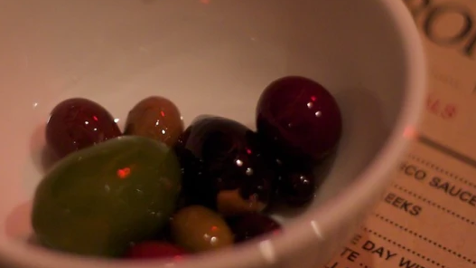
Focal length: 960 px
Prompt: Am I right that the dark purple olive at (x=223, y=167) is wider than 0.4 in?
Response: yes

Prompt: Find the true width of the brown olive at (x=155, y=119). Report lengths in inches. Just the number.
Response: 0.5

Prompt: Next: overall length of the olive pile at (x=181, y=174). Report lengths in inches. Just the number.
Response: 2.5

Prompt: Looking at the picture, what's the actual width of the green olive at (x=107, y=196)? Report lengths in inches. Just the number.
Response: 0.8

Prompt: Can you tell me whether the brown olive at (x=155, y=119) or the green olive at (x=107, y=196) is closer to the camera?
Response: green olive

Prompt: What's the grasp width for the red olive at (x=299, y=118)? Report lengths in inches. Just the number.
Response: 0.7

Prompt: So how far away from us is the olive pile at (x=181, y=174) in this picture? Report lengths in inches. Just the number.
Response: 7.7

